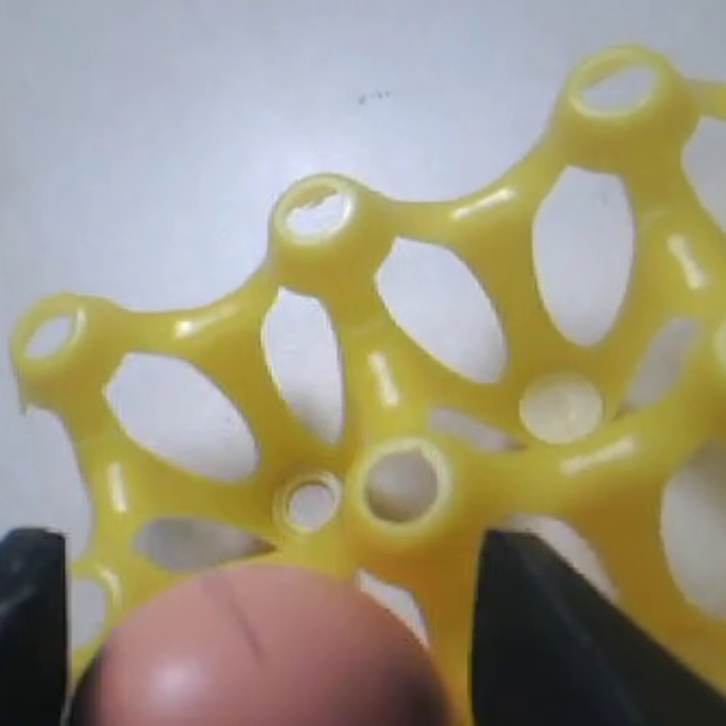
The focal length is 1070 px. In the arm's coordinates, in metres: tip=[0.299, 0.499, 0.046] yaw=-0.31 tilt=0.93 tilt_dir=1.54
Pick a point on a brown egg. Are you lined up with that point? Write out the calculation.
Brown egg: pixel (253, 724)
Spot straight below the gripper: (277, 604)
Error right in the picture ≈ 0.003 m
Error up in the picture ≈ -0.016 m
Picture right, in the arm's axes = (cos(yaw), sin(yaw)) = (cos(-0.31), sin(-0.31)) = (0.952, -0.305)
Picture up, in the arm's axes = (-sin(yaw), cos(yaw)) = (0.305, 0.952)
Move = error right × picture right + error up × picture up = 0.003 × (0.952, -0.305) + (-0.016) × (0.305, 0.952) = (-0.002, -0.016) m
Target = tip + move = (0.299, 0.499) + (-0.002, -0.016) = (0.297, 0.483) m
Distance to move = √((-0.002)² + (-0.016)²) = 0.016 m
Lined up (within 0.02 m)? 0.016 < 0.02, so yes
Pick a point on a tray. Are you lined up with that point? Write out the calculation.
Tray: pixel (677, 433)
Spot straight below the gripper: (277, 604)
Error right in the picture ≈ 0.046 m
Error up in the picture ≈ 0.025 m
Picture right, in the arm's axes = (cos(yaw), sin(yaw)) = (cos(-0.31), sin(-0.31)) = (0.952, -0.305)
Picture up, in the arm's axes = (-sin(yaw), cos(yaw)) = (0.305, 0.952)
Move = error right × picture right + error up × picture up = 0.046 × (0.952, -0.305) + 0.025 × (0.305, 0.952) = (0.051, 0.010) m
Target = tip + move = (0.299, 0.499) + (0.051, 0.010) = (0.350, 0.509) m
Distance to move = √(0.051² + 0.010²) = 0.052 m
Lined up (within 0.02 m)? 0.052 ≥ 0.02, so no
